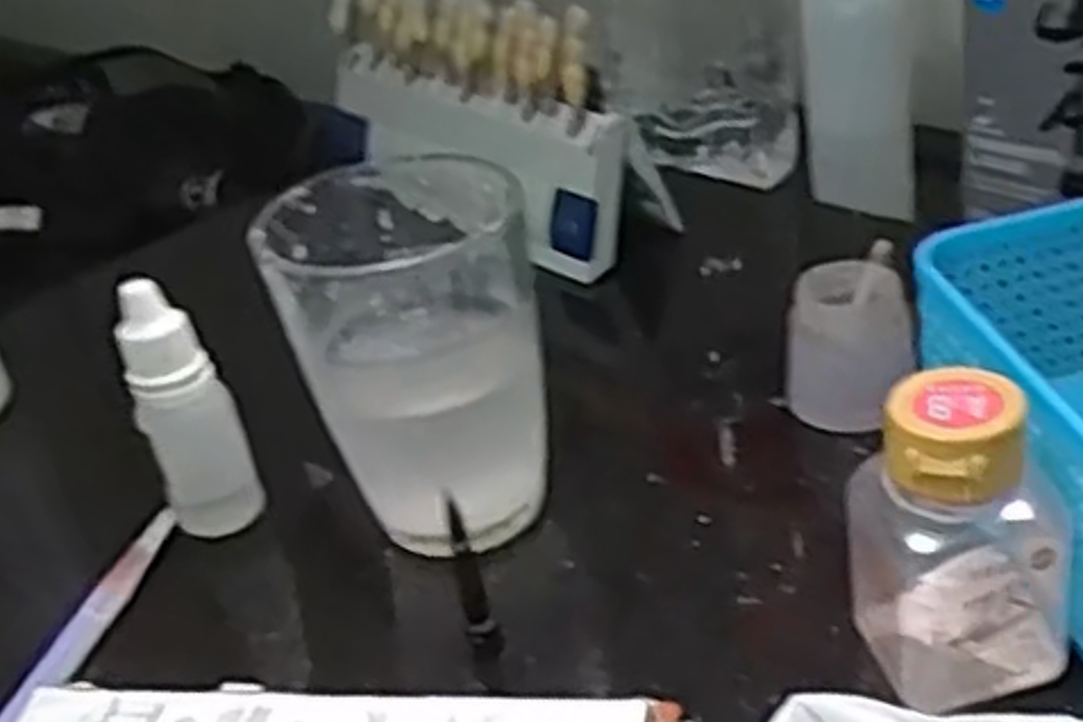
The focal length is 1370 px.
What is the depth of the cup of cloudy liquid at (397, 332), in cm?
38.0
